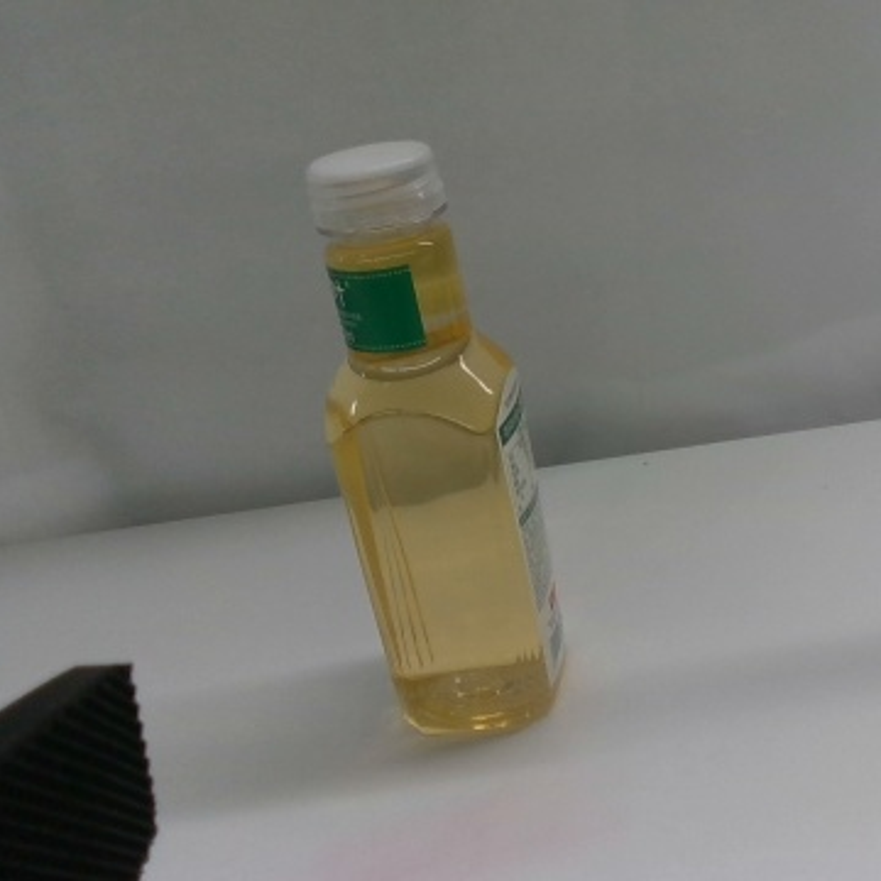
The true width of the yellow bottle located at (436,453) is 6.2 centimeters.
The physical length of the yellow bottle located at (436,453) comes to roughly 20.5 centimeters.
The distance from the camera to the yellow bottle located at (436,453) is 33.7 centimeters.
